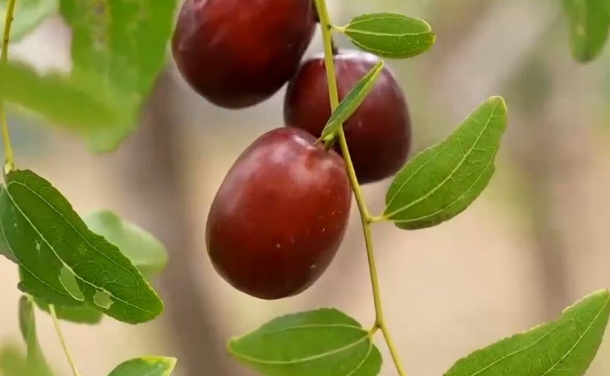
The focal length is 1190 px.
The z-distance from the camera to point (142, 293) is 7.4 inches.
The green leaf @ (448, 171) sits 8.2 inches from the camera.
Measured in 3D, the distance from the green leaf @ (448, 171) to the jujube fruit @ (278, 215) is 1.2 inches.
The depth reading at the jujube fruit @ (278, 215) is 7.9 inches.
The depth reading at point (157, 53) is 8.1 inches.
